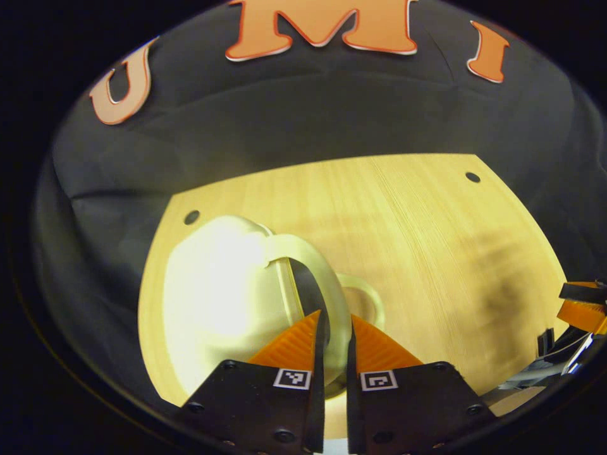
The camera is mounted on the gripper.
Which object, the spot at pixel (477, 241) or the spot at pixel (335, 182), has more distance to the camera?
spot at pixel (335, 182)

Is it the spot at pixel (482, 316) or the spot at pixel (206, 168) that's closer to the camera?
spot at pixel (482, 316)

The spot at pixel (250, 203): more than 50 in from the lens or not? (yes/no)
No.

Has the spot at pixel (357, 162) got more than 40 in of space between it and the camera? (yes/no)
No.

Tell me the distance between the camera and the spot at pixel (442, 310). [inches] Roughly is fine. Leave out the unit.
12

